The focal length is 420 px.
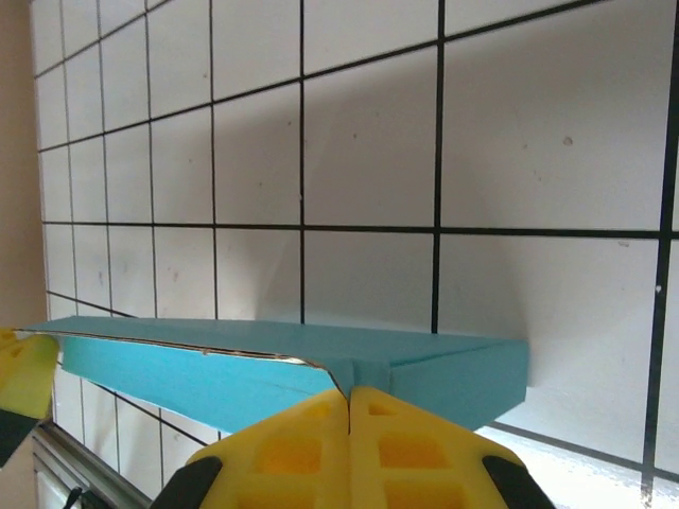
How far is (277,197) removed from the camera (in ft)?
0.994

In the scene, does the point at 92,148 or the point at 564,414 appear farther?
the point at 92,148

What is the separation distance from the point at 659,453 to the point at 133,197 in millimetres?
458

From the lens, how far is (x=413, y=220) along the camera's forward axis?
23.8 cm

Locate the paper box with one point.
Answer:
(276, 366)

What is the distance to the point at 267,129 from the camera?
304 millimetres

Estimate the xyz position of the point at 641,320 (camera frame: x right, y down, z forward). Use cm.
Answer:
(12.7, 2.6, 17.5)

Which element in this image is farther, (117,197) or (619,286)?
(117,197)

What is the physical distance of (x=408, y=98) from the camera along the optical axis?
0.766ft

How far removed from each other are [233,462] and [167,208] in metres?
0.371

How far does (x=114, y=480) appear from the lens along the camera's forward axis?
0.507 metres

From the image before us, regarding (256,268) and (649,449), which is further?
(256,268)

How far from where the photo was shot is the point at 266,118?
30.4 cm

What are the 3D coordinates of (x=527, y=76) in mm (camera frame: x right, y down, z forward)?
(89, -86, 195)

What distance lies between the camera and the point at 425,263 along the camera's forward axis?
0.235 m

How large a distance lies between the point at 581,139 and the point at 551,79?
0.104ft

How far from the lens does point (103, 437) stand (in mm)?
520

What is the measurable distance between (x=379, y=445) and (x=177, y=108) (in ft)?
1.237
